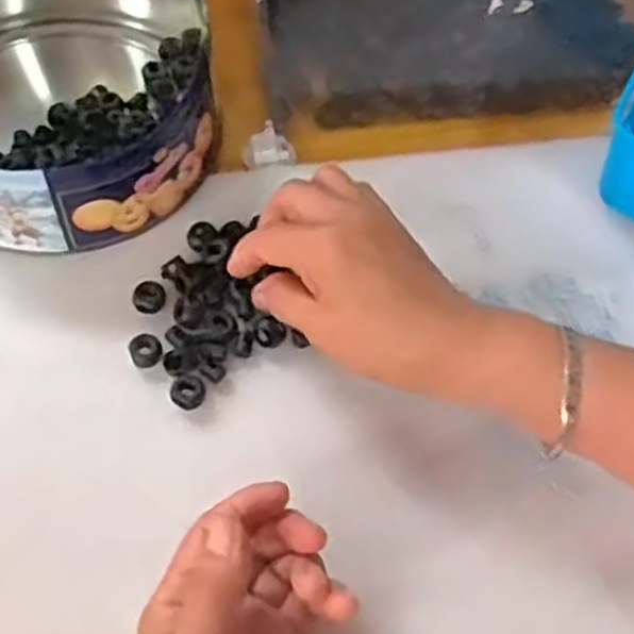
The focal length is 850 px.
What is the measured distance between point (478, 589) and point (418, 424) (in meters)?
0.08

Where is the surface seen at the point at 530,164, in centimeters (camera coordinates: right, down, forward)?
(13.1, -9.4, 51.9)

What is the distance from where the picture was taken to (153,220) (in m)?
0.48

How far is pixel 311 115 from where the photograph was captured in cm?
53.1

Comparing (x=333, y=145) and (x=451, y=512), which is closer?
(x=451, y=512)

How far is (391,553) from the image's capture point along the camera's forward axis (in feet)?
1.36

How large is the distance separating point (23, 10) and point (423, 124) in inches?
9.89

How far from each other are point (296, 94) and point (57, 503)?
28.3 cm

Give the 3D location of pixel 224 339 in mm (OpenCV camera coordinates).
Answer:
(-49, 12, 453)

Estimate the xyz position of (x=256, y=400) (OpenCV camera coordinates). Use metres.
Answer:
(-0.031, 0.043, 0.445)

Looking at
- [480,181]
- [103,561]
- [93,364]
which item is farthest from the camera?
[480,181]

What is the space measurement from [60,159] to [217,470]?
0.21m

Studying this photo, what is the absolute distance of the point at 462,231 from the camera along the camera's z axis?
0.50 meters

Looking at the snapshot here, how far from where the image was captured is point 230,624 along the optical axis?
0.34 m

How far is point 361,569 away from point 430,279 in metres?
0.14

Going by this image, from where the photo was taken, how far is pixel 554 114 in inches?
21.03

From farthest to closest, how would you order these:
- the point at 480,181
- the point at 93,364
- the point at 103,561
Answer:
the point at 480,181 > the point at 93,364 > the point at 103,561

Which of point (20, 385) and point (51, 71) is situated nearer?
point (20, 385)

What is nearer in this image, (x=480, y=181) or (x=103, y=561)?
(x=103, y=561)

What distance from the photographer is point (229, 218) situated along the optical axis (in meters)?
0.48

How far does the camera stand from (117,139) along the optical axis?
19.66 inches

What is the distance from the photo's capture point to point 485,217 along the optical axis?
50.4 cm

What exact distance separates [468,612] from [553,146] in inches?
11.13
